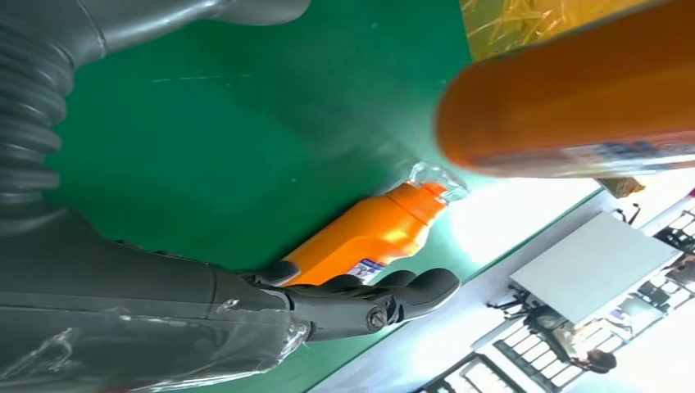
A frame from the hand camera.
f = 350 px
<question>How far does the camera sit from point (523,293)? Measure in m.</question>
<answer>Maybe 1.201 m.</answer>
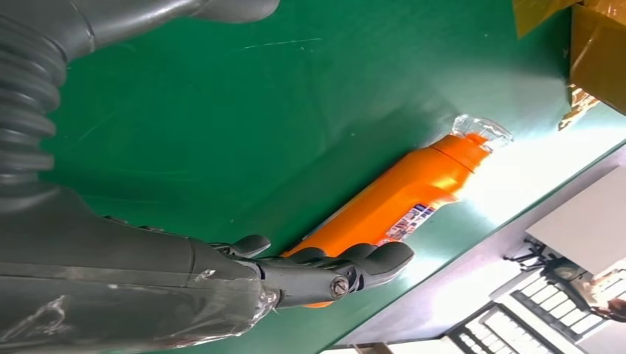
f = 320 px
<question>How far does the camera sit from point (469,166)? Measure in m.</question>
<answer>Maybe 0.239 m.</answer>
